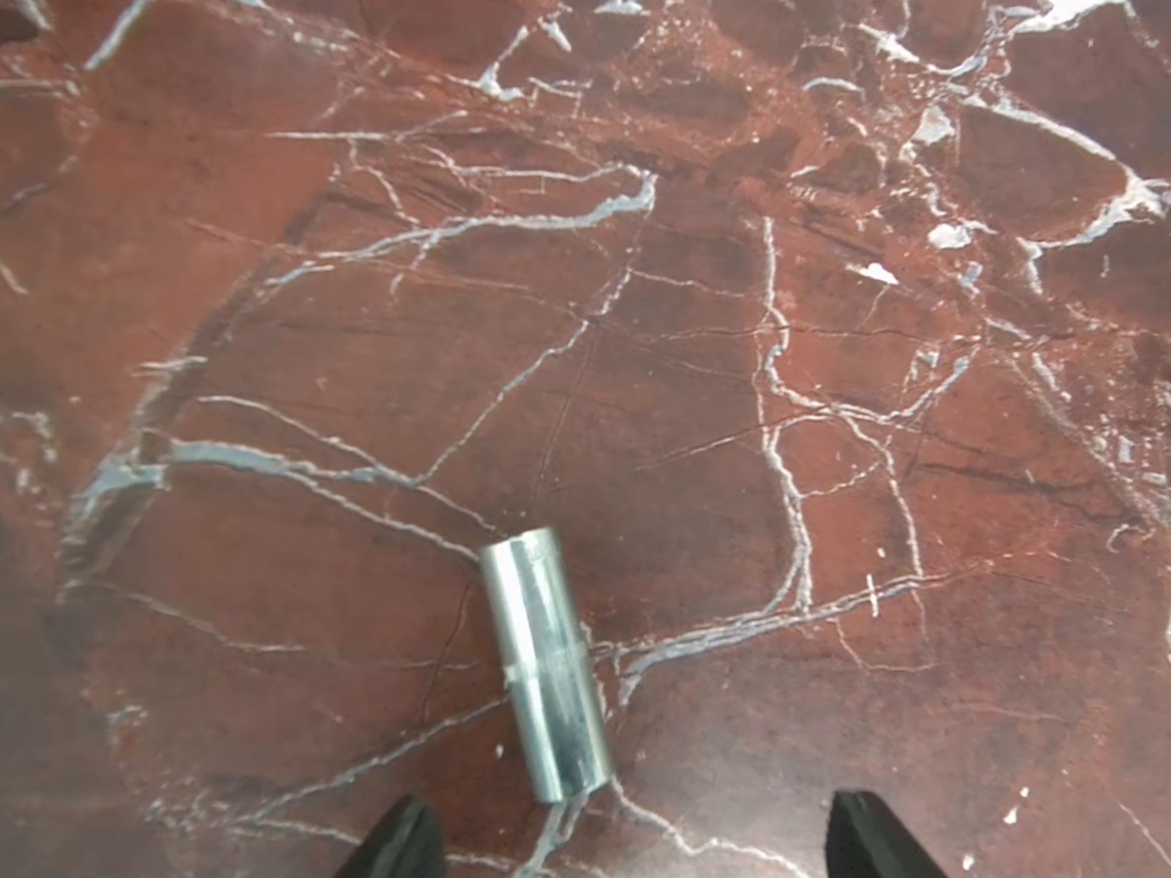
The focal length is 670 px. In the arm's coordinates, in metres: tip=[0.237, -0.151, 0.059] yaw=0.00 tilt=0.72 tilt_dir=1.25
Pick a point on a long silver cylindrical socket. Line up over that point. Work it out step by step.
Long silver cylindrical socket: pixel (539, 632)
Where the gripper would land: (584, 760)
Gap right in the image ~ -0.009 m
Gap up in the image ~ 0.022 m
Image right, in the arm's axes = (cos(yaw), sin(yaw)) = (cos(0.00), sin(0.00)) = (1.000, 0.000)
Image up, in the arm's axes = (-sin(yaw), cos(yaw)) = (0.000, 1.000)
Move = gap right * image right + gap up * image up = -0.009 * (1.000, 0.000) + 0.022 * (0.000, 1.000) = (-0.009, 0.022) m
New position = tip + move = (0.237, -0.151) + (-0.009, 0.022) = (0.228, -0.129) m
Length of the move = sqrt((-0.009)**2 + 0.022**2) = 0.024 m
Lined up before the move (within 0.02 m)? 0.024 >= 0.02, so no
